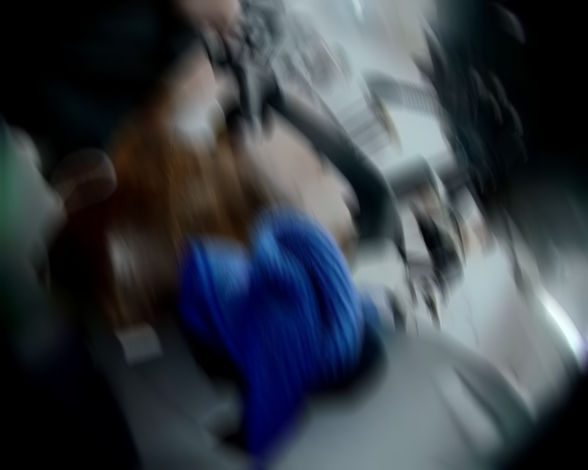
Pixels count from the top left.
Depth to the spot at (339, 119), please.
213.5 centimeters.
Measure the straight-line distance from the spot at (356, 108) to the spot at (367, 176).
291.7 centimeters.
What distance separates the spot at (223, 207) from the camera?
16.5 centimeters.
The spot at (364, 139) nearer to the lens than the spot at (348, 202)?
No.
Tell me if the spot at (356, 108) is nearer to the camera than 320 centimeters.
Yes.
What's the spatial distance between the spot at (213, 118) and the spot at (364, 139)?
270.1 centimeters.
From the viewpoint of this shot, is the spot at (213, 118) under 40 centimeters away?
Yes.
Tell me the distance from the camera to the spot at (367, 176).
22.0 centimeters.
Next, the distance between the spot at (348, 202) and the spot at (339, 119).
260.4 centimeters.
